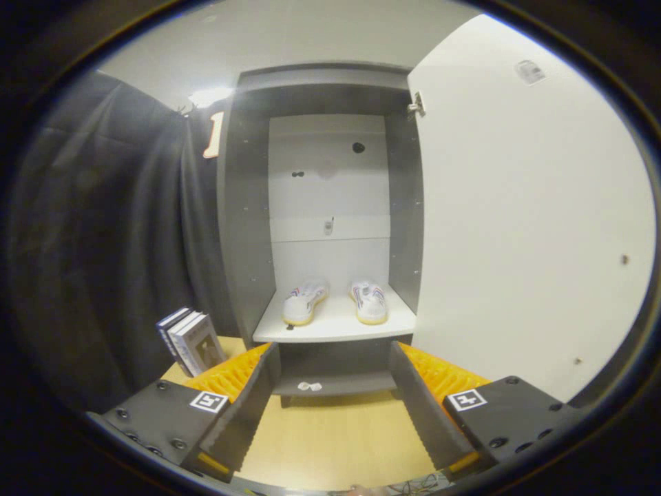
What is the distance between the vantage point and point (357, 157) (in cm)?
61.9

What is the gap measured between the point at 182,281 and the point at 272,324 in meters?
0.63

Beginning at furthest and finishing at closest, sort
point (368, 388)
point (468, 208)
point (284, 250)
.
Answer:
1. point (284, 250)
2. point (368, 388)
3. point (468, 208)

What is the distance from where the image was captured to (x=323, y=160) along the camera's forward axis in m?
0.62

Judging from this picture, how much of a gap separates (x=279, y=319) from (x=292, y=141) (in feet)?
1.85

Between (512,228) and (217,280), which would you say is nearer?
(512,228)

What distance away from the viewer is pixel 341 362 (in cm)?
54.2

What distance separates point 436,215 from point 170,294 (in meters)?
1.00

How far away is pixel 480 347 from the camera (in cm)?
21.0

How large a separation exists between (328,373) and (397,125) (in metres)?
0.75

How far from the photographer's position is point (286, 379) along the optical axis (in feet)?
1.54

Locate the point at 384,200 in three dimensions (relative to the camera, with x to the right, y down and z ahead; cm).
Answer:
(15.8, -16.3, 64.0)

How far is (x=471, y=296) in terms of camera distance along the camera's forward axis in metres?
0.24

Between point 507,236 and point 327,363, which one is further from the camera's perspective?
point 327,363

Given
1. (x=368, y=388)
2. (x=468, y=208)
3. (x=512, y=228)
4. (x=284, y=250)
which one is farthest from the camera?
(x=284, y=250)

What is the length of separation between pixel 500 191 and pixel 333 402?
69.3 centimetres

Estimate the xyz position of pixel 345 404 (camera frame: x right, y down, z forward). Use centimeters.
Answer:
(3.6, 51.4, 49.7)

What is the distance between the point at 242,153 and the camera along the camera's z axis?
387 mm

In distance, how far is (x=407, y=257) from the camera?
0.50 m

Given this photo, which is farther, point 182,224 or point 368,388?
point 182,224

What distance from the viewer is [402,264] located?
0.54 m

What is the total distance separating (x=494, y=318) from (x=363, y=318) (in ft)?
0.93

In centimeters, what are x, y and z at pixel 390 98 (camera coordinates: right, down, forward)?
(13.5, -41.0, 40.7)
